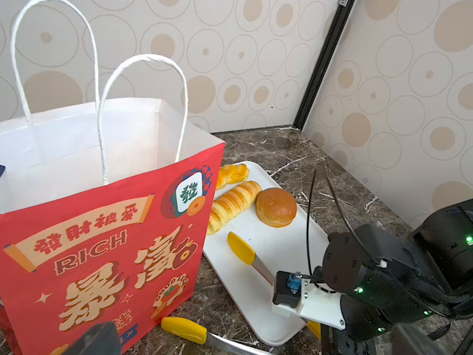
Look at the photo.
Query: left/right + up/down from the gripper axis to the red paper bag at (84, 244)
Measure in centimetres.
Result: left: 14, then down: 7
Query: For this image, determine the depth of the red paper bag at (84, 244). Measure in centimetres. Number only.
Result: 23
